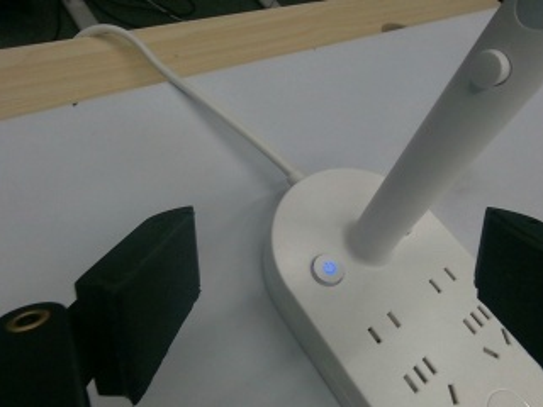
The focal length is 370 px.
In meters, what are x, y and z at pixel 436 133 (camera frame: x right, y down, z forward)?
(0.053, -0.023, 0.114)

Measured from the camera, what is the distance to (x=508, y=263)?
0.08m

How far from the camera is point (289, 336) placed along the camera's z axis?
0.605 ft

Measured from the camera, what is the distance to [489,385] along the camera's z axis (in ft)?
0.51

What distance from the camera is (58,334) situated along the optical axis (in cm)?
6.1

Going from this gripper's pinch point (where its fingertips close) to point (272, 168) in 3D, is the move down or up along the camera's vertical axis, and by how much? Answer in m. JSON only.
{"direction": "up", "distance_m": 0.030}

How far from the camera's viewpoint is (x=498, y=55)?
88 mm

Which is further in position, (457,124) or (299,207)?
(299,207)

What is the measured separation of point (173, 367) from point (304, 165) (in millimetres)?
144

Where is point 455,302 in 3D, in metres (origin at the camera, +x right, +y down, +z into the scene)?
(0.092, 0.049, 0.175)

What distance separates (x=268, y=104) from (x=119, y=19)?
1448 millimetres

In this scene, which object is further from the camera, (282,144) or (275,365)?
(282,144)

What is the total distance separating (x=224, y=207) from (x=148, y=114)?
0.286 feet

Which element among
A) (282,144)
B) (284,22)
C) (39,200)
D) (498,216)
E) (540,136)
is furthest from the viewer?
(284,22)

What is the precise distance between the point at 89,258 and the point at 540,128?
1.247 feet

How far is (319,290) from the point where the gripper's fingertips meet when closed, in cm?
6.5

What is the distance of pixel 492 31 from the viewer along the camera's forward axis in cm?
8.9

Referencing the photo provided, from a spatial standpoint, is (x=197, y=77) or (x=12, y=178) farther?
(x=197, y=77)

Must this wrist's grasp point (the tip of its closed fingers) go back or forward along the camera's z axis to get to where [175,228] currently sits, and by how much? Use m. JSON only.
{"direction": "back", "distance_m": 0.024}

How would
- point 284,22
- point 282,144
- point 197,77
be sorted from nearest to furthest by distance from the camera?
1. point 282,144
2. point 197,77
3. point 284,22

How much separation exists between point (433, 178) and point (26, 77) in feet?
0.97

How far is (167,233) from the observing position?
85 millimetres

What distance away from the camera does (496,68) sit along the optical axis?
8.9cm

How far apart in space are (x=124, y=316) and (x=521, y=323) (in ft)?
0.28

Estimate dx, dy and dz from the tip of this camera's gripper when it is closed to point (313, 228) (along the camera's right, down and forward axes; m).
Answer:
(0.002, 0.005, 0.074)

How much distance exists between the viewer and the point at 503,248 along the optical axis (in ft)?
0.28

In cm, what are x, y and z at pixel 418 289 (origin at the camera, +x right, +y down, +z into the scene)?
(7.3, 4.2, 17.6)
